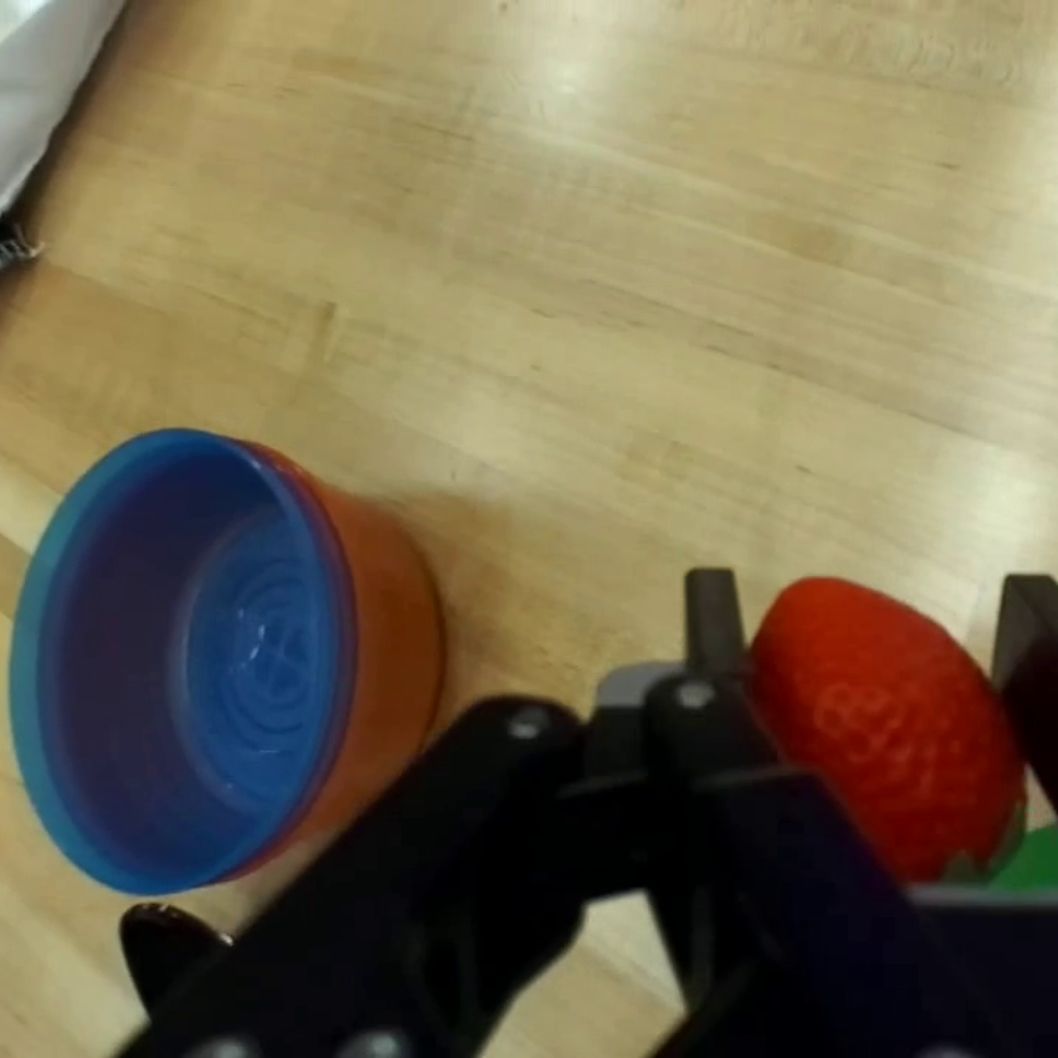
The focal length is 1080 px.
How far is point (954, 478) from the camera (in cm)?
25.2
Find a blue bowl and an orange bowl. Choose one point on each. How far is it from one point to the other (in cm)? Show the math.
Blue bowl: pixel (185, 660), depth ≈ 33.1 cm
Orange bowl: pixel (390, 660), depth ≈ 27.8 cm
Difference across the image ≈ 7.8 cm
Depth difference = 33.1 − 27.8 = 5.3 cm
Distance = √(difference across the image² + depth difference²) = √(7.8² + 5.3²) = 9.4 cm
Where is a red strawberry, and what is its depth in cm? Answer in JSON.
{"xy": [886, 719], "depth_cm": 14.5}
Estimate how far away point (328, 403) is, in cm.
34.6
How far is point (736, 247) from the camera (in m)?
0.285
